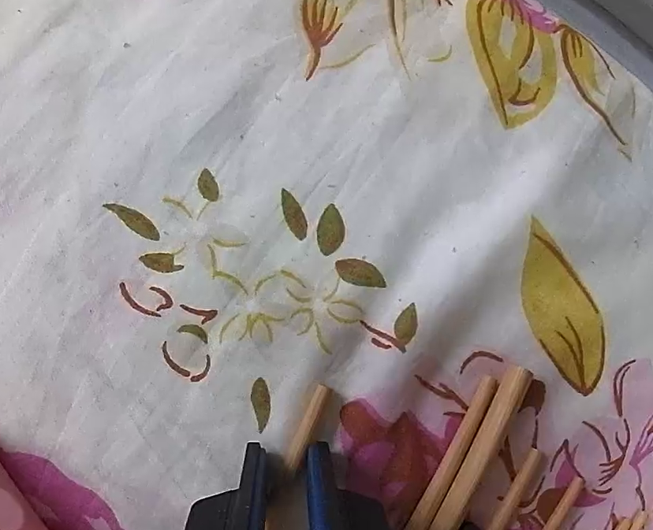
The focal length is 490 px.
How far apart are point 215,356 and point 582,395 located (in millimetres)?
105

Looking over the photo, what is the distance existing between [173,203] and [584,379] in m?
0.127

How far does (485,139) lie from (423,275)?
45 mm

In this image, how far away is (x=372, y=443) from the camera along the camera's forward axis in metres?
0.120

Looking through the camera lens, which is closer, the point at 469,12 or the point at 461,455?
the point at 461,455

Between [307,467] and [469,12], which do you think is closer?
[307,467]

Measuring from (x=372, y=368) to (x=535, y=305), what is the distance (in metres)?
0.050

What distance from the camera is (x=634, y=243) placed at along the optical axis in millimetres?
131

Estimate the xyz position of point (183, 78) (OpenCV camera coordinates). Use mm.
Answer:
(-41, -56, 132)

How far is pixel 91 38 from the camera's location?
13.4cm

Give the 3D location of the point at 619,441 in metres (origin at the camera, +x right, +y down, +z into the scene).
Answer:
(0.092, 0.050, 0.123)

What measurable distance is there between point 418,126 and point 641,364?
99 millimetres

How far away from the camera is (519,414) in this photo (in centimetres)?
12.3

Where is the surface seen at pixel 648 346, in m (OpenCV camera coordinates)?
(0.102, 0.021, 0.128)

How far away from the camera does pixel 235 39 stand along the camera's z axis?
0.442 ft

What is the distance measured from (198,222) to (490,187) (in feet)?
0.263

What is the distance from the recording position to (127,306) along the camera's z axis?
0.123 m

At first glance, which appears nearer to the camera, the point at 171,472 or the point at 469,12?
the point at 171,472

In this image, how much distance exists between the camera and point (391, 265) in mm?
126

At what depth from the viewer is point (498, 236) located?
0.422ft

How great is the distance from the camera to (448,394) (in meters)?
0.123
